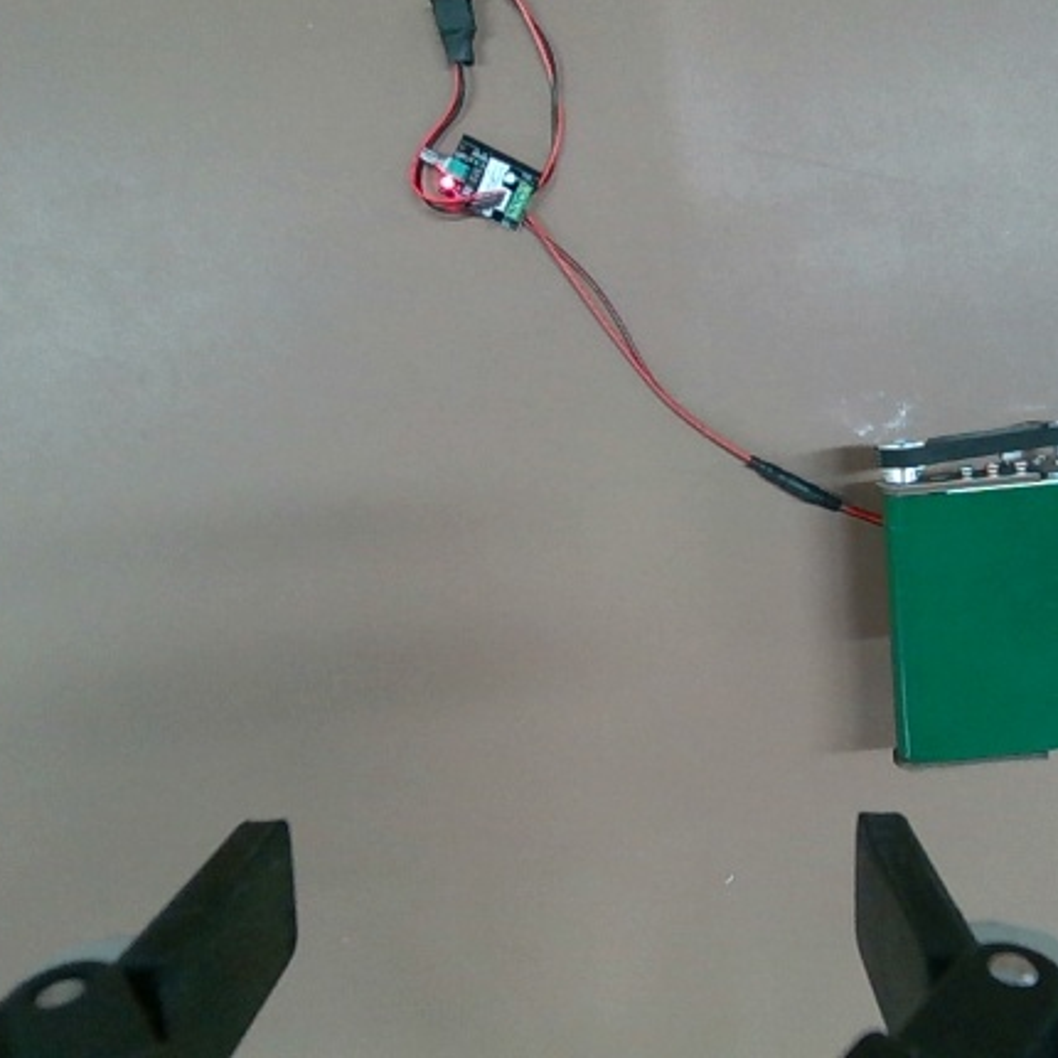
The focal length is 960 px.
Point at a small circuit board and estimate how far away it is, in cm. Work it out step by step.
Pixel: (488, 173)
Edges: (445, 161), (528, 202)
Size in pixels = sqrt((528 - 445)^2 + (202 - 161)^2) = 93 px
Physical size ≈ 5.1 cm
Depth = focal length * physical size / size in pixels = 960 * 5.1 / 93 = 52.6 cm
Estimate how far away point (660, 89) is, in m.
0.528
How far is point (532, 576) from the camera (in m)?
0.572
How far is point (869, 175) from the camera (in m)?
0.536
